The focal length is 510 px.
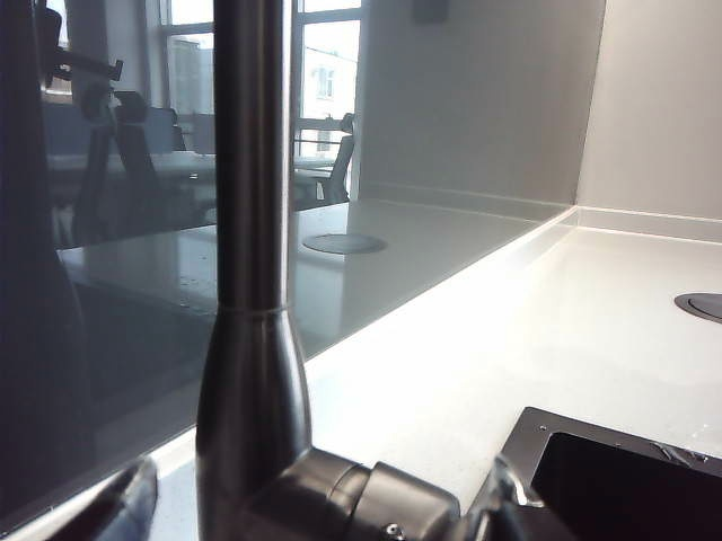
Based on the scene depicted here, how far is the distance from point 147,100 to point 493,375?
35.1 centimetres

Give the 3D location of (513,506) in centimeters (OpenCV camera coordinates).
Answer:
(2.3, 3.8, 8.3)

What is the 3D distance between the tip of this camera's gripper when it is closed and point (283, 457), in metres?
0.086

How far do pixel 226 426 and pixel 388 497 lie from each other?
58 mm

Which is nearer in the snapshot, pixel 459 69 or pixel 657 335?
pixel 459 69

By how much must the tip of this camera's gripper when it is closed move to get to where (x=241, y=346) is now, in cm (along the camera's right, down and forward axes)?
(-3.2, -1.4, 7.1)

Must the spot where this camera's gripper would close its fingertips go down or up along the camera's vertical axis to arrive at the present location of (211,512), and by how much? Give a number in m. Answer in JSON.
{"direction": "down", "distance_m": 0.044}

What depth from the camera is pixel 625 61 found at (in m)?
1.167

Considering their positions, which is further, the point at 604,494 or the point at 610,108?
the point at 610,108

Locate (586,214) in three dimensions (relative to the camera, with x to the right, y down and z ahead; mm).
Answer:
(531, -141, 1268)

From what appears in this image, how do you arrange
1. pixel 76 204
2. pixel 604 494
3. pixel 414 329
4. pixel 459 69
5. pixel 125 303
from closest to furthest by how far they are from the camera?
pixel 76 204
pixel 125 303
pixel 604 494
pixel 414 329
pixel 459 69

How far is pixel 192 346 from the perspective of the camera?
0.260m

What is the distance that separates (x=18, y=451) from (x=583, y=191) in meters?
1.290

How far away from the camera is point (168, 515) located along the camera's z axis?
21.3 cm

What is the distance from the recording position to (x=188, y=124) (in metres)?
0.235

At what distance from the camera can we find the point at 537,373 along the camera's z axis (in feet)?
1.510

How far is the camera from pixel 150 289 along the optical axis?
0.232 metres

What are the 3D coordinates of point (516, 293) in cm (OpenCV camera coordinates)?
(20.1, 3.0, 70.8)

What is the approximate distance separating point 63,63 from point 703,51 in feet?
4.208

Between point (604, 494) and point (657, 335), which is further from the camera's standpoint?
point (657, 335)

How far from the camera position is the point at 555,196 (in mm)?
1031

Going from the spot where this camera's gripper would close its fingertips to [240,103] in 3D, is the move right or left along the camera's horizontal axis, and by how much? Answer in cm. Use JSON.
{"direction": "left", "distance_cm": 2.8}

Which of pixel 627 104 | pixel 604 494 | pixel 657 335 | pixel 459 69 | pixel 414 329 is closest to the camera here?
pixel 604 494

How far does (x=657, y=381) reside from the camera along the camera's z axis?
17.96 inches

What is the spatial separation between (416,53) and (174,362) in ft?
1.028

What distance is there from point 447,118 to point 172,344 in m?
0.360

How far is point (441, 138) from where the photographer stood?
49.8 cm
